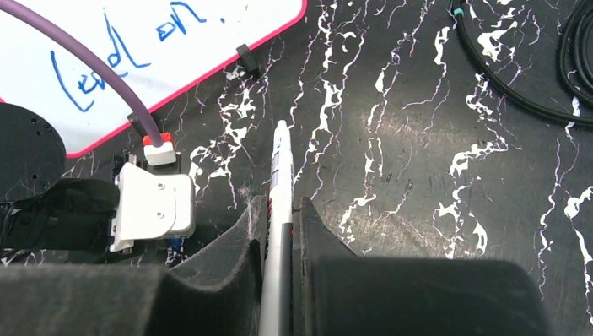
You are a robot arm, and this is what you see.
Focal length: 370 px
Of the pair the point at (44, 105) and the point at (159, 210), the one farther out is the point at (44, 105).
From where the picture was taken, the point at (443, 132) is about 15.0 inches away.
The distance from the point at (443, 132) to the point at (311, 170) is 5.7 inches.
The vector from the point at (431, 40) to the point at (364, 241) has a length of 9.6 inches.
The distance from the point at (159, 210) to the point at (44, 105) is 10.2 inches.
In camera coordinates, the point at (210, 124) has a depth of 17.3 inches.
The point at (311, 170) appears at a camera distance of 15.6 inches.
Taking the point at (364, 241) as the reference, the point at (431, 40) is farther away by 2.2 inches.
